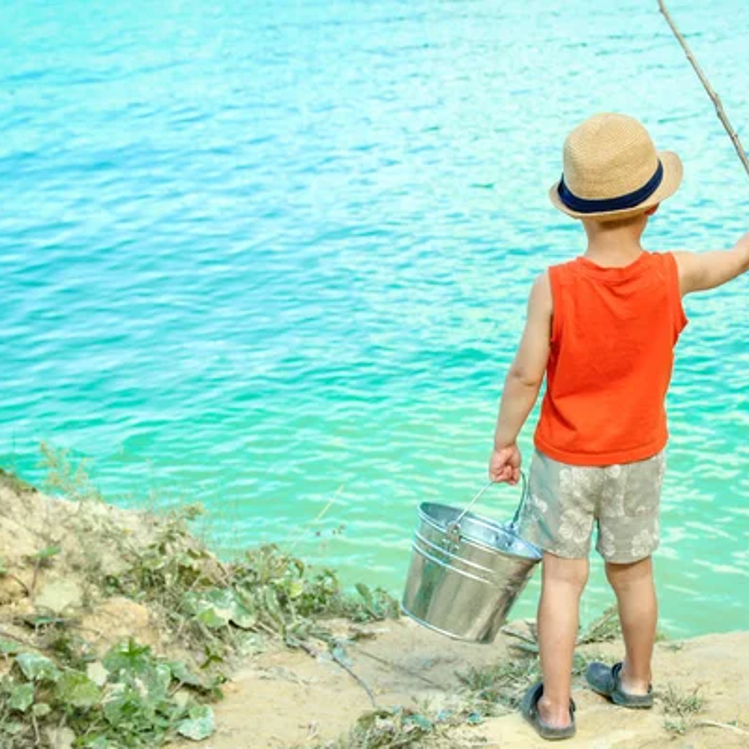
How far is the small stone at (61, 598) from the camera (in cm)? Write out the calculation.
Edge pixels: (34, 597), (83, 596)
Actual size ≈ 14.4 cm
Size in the image = √((83 − 34)² + (597 − 596)²) = 49 px
Focal length ≈ 1320 px
Depth = focal length × actual size / size in the image = 1320 × 14.4 / 49 = 387.9 cm
